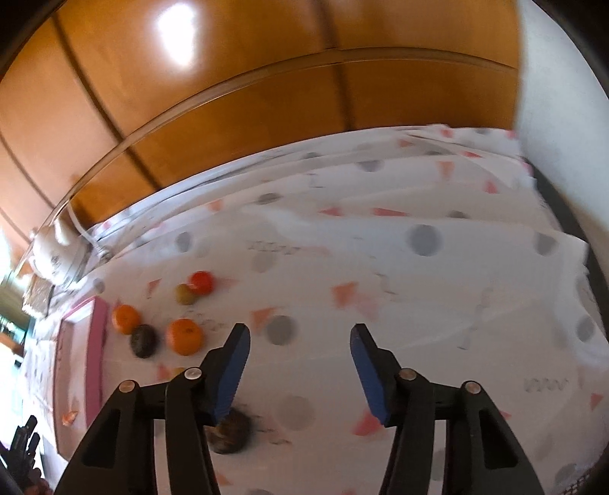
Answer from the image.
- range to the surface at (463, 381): 14.2 cm.
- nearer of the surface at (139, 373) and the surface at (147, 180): The surface at (139, 373).
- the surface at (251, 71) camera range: 24.1 cm.
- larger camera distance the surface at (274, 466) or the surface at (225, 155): The surface at (225, 155).
